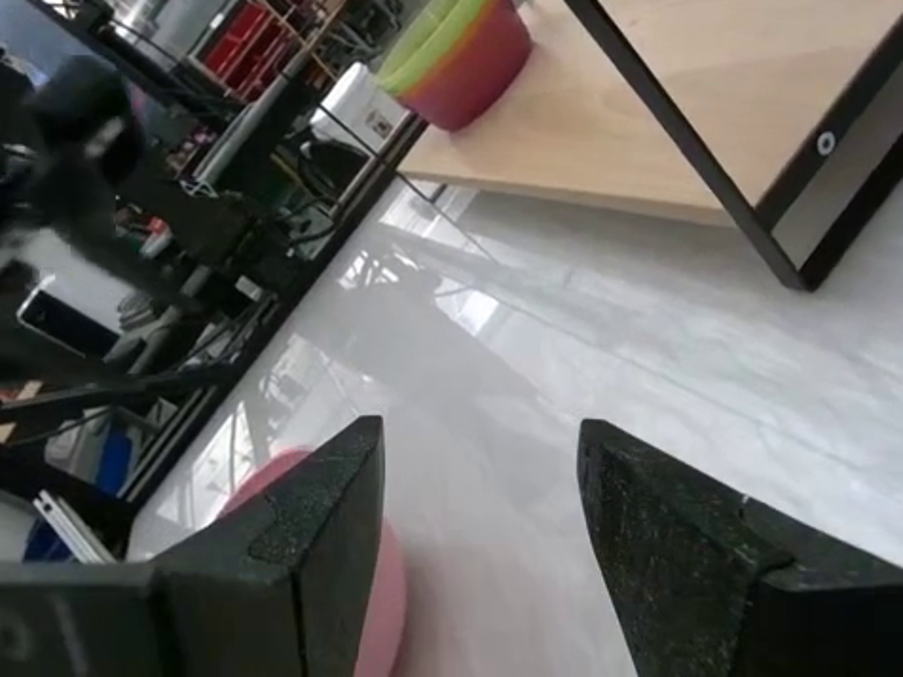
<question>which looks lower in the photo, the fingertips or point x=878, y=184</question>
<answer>the fingertips</answer>
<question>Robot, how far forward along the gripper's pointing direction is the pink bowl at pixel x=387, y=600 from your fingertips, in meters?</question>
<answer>0.118m</answer>
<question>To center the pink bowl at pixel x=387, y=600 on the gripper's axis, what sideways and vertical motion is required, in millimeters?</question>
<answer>left 28mm, then down 147mm</answer>
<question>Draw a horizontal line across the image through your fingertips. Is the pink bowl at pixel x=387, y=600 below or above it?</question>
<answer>below</answer>
